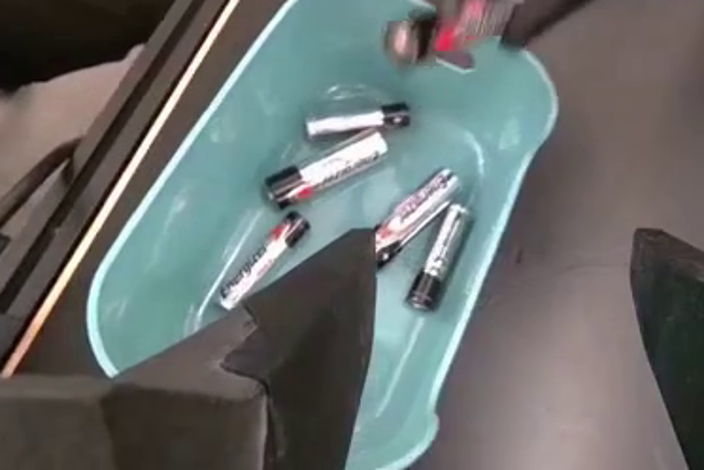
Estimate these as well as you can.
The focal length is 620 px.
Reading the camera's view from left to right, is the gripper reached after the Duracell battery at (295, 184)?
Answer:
Yes.
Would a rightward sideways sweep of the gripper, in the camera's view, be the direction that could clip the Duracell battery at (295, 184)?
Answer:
No.
